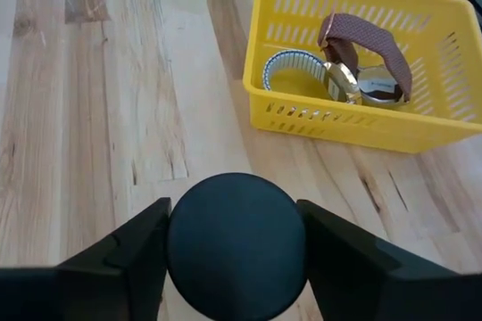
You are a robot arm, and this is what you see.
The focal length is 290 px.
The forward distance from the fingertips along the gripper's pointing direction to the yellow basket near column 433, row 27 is 0.146 meters.
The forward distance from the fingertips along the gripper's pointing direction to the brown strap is 0.117 meters.
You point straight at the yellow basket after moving 0.161 meters to the right and 0.075 meters up.
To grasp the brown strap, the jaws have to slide right.
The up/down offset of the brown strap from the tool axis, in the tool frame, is 0.071 meters up.
